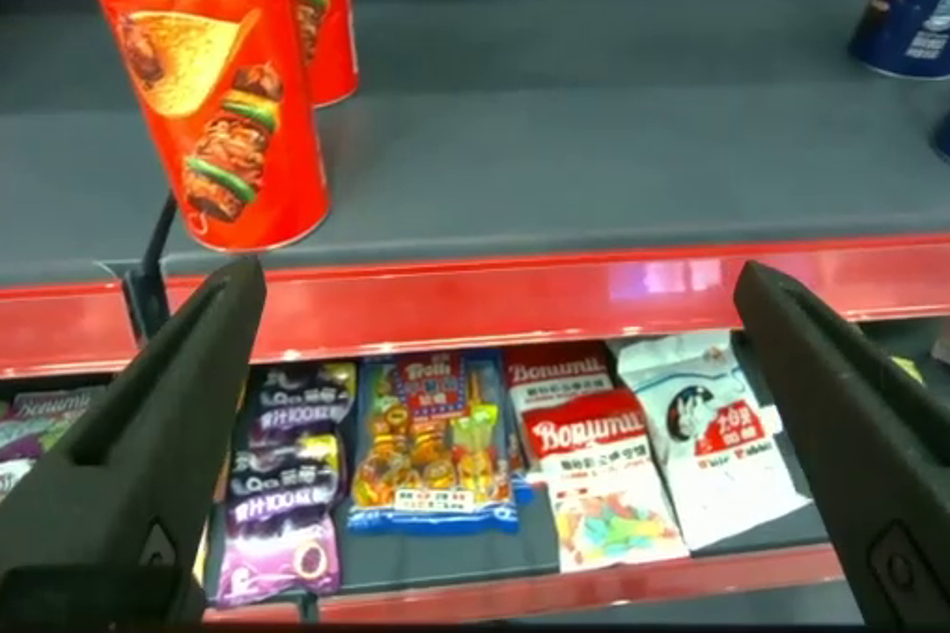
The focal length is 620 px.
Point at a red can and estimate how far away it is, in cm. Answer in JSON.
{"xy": [226, 111], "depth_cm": 21.8}
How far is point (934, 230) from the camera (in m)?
0.284
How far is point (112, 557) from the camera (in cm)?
6.9
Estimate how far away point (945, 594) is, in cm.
7.1
